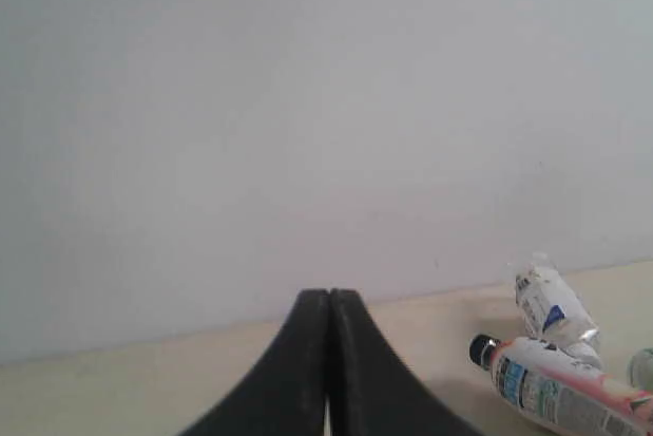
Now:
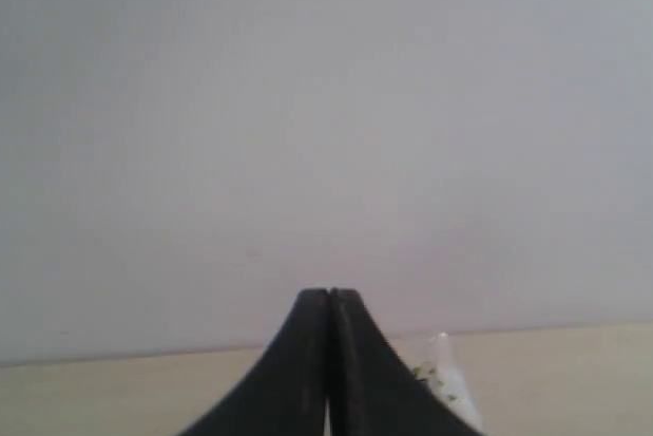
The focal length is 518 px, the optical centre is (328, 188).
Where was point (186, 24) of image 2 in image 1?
[302, 59]
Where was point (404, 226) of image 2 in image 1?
[491, 172]
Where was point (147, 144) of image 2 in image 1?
[293, 142]
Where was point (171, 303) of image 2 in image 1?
[330, 262]
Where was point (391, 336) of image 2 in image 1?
[514, 275]
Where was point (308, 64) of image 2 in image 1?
[383, 64]
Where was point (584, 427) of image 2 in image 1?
out of view
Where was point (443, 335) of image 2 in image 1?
[561, 267]
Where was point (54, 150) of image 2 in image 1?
[241, 158]
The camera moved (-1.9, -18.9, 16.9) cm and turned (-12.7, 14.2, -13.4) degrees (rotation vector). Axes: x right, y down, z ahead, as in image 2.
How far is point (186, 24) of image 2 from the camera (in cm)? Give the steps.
Same point in image 1: (302, 59)
Lens distortion: small
Corrected for the turn = (302, 59) rotated by (12.7, -14.2, 13.4) degrees = (211, -99)
Parallax in y = -99 - 24 = -123 px
Pixels from centre = -99 - 188 = -287 px
Depth = (focal length * move down - pixels from centre * move ahead) / parallax = (518 * (-18.9) - (-287) * 16.9) / (-123) = (-9790.2 - (-4850.3)) / (-123) = -4939.9 / (-123) = 40.2 cm
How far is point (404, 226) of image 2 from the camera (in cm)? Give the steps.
Same point in image 1: (491, 172)
Lens distortion: small
Corrected for the turn = (491, 172) rotated by (12.7, -14.2, 13.4) degrees = (373, 82)
Parallax in y = 82 - 226 = -144 px
Pixels from centre = 82 - 188 = -106 px
Depth = (focal length * move down - pixels from centre * move ahead) / parallax = (518 * (-18.9) - (-106) * 16.9) / (-144) = (-9790.2 - (-1791.4)) / (-144) = -7998.8 / (-144) = 55.5 cm
